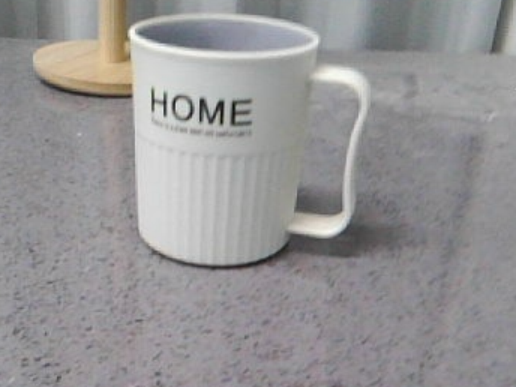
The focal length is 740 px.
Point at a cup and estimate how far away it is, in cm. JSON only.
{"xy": [219, 86], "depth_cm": 29.9}
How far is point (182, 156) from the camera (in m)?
0.318
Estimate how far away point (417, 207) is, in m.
0.415
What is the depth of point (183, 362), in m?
0.279
